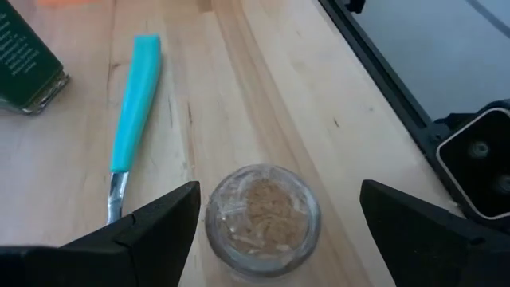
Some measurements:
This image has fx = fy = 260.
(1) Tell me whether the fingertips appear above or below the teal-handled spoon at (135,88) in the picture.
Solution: The fingertips appear below the teal-handled spoon at (135,88) in the picture.
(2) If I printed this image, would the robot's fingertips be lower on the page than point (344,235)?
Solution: No.
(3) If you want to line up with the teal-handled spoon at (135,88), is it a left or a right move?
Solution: Left for the teal-handled spoon at (135,88).
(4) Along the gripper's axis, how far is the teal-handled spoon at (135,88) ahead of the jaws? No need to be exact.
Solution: It's 3 inches.
